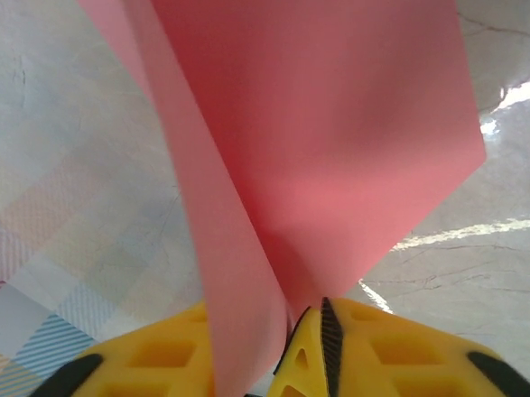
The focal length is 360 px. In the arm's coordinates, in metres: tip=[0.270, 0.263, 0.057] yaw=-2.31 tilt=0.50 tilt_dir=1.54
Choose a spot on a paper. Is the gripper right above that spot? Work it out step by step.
Paper: at (335, 144)
Spot straight below the gripper: (323, 216)
Gap right in the image ≈ 0.001 m
Gap up in the image ≈ 0.028 m
Image right, in the arm's axes = (cos(yaw), sin(yaw)) = (cos(-2.31), sin(-2.31)) = (-0.674, -0.739)
Image up, in the arm's axes = (-sin(yaw), cos(yaw)) = (0.739, -0.674)
Move = gap right × image right + gap up × image up = 0.001 × (-0.674, -0.739) + 0.028 × (0.739, -0.674) = (0.020, -0.020) m
Goal = tip + move = (0.270, 0.263) + (0.020, -0.020) = (0.290, 0.243) m
Distance to move = √(0.020² + (-0.020)²) = 0.028 m
Lined up (within 0.02 m)? 0.028 ≥ 0.02, so no
